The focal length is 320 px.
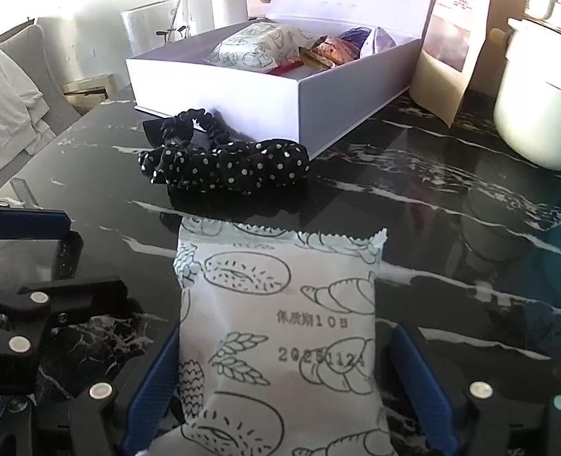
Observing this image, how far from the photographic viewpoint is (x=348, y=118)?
0.23 m

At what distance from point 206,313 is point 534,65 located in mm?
265

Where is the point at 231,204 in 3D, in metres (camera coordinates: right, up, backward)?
(-0.028, 0.013, -0.182)

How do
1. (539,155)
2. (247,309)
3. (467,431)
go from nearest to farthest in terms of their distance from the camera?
(467,431) → (247,309) → (539,155)

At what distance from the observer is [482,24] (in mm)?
170

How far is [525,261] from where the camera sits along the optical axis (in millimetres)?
139

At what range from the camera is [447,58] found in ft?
0.72

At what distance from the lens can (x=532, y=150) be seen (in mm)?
194

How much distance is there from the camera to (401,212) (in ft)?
0.56

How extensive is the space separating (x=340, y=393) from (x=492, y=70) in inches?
14.79

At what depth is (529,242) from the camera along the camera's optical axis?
0.488 ft

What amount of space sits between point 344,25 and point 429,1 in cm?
10.9

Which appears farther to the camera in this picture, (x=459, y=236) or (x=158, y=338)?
(x=459, y=236)

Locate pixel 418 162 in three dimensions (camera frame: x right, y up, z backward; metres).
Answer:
(0.097, 0.047, -0.205)

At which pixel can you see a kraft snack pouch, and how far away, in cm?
[456, 36], 20.2 cm

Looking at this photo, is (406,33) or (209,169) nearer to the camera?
(209,169)

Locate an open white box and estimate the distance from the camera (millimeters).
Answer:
(279, 89), 174 millimeters

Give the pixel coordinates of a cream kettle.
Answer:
[553,89]

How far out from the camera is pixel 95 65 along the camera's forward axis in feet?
2.57

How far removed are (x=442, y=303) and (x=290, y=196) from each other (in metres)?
0.10
